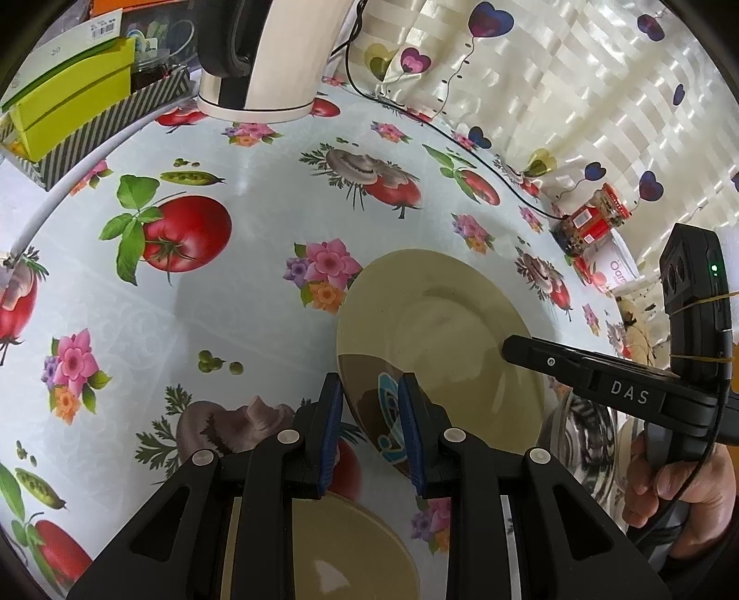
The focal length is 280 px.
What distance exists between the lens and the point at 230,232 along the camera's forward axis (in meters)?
0.169

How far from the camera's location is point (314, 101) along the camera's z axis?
10.56 inches

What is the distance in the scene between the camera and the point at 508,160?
0.418 meters

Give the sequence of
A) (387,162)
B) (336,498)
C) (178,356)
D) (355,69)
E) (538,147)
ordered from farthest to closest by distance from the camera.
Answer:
(538,147)
(355,69)
(387,162)
(178,356)
(336,498)

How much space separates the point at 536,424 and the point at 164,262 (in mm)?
256

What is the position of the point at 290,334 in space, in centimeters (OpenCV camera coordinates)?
(-4.3, 1.4, 15.7)

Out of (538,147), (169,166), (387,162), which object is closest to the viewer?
(169,166)

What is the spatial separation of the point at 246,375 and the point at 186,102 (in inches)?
12.73

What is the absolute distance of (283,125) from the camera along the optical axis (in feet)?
0.799

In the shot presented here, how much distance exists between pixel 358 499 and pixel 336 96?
45.8cm

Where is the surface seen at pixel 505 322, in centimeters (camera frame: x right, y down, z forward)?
(9.8, 0.9, 18.5)

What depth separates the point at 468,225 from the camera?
27.7cm

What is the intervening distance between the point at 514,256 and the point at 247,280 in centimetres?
27.6

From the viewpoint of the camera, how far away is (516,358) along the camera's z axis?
0.164 metres

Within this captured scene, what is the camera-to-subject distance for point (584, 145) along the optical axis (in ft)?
1.014

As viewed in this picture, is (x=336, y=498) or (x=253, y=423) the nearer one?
(x=336, y=498)

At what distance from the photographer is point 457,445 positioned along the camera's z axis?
7.2 cm

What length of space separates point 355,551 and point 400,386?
0.272ft

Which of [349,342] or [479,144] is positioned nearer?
[349,342]

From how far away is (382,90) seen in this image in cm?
36.3

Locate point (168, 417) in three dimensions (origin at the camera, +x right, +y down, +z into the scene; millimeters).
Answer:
(-101, 55, 111)

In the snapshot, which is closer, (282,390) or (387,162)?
(282,390)
